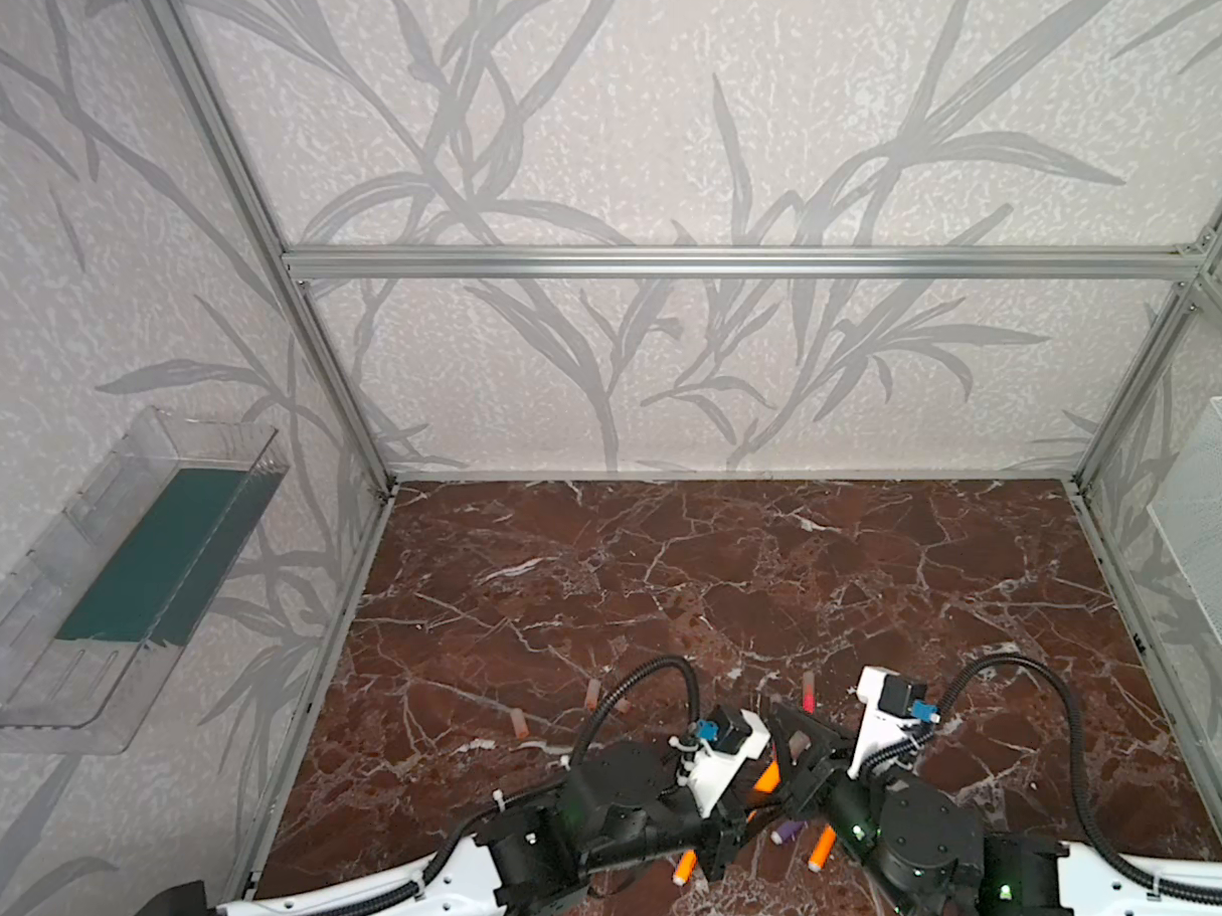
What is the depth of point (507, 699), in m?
0.982
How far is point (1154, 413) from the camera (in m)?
1.116
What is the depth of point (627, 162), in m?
0.887
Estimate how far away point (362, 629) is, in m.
1.054
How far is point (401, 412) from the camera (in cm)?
117.5
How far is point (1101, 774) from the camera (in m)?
0.919
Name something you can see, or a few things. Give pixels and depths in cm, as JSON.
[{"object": "horizontal aluminium crossbar", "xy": [293, 260], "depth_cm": 95.4}, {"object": "aluminium frame post", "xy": [207, 94], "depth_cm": 80.0}]
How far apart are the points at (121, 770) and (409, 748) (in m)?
0.291
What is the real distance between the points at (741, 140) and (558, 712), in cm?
74.1
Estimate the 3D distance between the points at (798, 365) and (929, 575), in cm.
37.5
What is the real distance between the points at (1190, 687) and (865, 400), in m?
0.617
